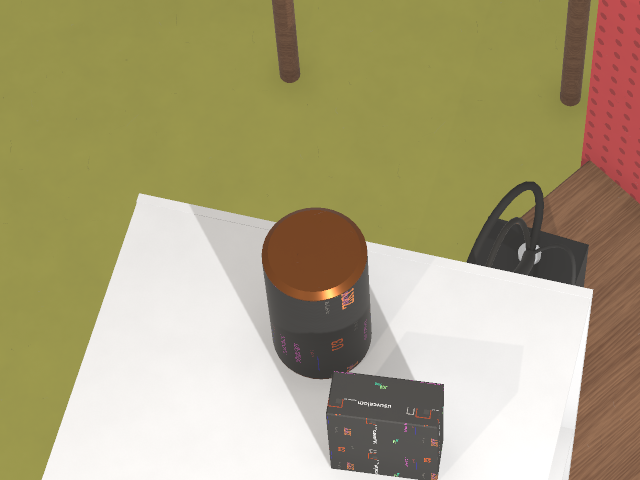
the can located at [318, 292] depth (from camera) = 1.45 metres
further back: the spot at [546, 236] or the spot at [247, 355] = The spot at [546, 236]
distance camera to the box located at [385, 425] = 1.45 metres
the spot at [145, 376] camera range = 1.56 metres
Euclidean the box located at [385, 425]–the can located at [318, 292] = 0.09 metres
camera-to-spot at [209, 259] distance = 1.60 metres
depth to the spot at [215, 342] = 1.57 metres
